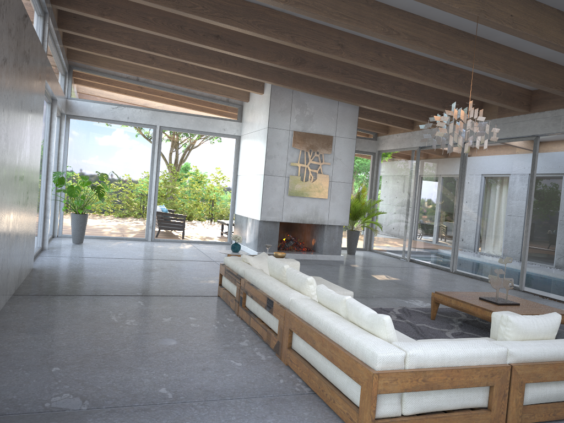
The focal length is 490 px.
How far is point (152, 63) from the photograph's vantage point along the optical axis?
9.57 metres

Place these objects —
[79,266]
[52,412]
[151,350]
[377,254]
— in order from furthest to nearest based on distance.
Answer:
[377,254] > [79,266] > [151,350] > [52,412]

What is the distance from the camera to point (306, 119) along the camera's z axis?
10.3 m

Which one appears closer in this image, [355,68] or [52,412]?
[52,412]

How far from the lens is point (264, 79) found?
926 cm

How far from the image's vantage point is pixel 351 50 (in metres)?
7.26

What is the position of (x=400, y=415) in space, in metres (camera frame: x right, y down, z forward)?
(0.68, 1.17, 2.80)

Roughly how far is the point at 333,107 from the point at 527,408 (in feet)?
26.7

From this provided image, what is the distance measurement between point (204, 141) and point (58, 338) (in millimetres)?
8104

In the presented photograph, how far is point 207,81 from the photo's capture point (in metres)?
10.1

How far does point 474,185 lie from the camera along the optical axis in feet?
32.5

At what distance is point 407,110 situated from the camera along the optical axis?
10388 mm

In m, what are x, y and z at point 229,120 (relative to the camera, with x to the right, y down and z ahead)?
(-1.27, -2.21, 11.83)

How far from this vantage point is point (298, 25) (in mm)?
6948

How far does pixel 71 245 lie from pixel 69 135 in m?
2.66

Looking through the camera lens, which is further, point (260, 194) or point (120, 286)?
point (260, 194)

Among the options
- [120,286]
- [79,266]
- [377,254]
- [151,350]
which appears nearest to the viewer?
[151,350]

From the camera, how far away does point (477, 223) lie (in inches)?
384

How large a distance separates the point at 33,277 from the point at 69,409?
405 centimetres

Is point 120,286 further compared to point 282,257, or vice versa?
point 282,257

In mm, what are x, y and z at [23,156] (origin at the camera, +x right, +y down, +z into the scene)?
(-2896, -621, 5481)

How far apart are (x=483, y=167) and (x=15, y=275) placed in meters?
8.32

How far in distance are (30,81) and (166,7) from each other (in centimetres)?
195
